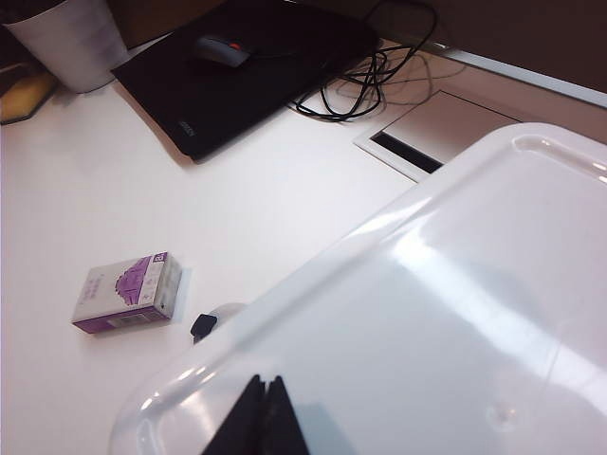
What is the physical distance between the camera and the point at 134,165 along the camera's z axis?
1.728 feet

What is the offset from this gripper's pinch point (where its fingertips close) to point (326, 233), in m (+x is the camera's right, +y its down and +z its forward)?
(0.024, -0.031, 0.265)

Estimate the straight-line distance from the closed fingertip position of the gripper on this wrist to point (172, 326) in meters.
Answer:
0.269

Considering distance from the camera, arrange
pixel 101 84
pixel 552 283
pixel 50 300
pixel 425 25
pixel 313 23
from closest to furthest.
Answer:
pixel 552 283 < pixel 50 300 < pixel 425 25 < pixel 313 23 < pixel 101 84

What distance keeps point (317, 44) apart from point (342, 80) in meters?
0.072

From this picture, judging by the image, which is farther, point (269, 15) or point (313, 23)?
point (269, 15)

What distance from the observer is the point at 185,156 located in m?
0.505

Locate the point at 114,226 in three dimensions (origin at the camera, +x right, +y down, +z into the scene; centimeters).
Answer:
(-20.4, 0.0, 45.5)

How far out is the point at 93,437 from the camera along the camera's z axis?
11.69 inches

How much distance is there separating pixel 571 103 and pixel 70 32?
2.225 ft

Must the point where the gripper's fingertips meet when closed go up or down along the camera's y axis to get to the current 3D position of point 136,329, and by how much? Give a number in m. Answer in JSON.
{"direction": "down", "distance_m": 0.047}

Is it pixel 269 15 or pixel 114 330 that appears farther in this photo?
pixel 269 15

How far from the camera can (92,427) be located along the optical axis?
303mm

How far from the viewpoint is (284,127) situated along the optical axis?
485mm

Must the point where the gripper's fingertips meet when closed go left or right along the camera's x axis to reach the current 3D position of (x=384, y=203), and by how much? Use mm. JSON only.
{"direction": "right", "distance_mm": 73}

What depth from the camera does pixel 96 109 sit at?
0.671m

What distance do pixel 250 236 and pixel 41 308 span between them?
209 millimetres

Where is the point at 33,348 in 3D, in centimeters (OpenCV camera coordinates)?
(-23.6, 10.5, 37.1)

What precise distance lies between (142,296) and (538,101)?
0.379 m

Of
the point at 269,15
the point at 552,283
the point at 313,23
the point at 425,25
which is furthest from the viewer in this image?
the point at 269,15

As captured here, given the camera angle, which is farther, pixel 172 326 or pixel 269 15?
pixel 269 15

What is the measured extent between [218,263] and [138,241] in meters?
0.106

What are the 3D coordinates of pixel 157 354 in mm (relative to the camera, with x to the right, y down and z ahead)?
(-114, 97, 328)

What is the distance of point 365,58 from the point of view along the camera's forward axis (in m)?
0.528

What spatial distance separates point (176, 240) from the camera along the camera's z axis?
0.411 meters

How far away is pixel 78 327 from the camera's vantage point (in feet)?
1.136

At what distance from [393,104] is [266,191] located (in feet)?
0.537
